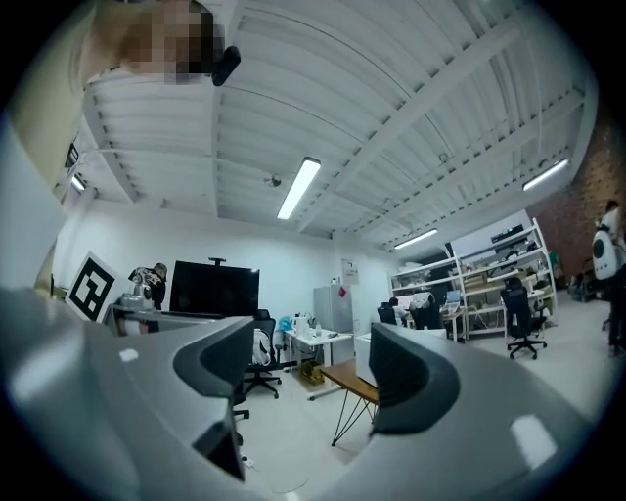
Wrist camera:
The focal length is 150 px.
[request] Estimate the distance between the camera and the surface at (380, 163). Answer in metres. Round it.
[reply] 2.1 metres
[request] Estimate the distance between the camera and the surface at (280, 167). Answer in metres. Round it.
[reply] 2.1 metres
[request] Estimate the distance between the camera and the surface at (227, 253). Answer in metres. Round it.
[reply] 2.9 metres
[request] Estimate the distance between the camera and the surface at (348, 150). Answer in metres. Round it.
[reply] 1.9 metres
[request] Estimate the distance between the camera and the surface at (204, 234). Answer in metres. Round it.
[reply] 2.8 metres
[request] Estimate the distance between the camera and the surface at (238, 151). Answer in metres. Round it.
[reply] 1.8 metres
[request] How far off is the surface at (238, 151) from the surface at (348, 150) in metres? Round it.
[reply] 1.6 metres
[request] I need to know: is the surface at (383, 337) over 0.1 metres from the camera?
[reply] no
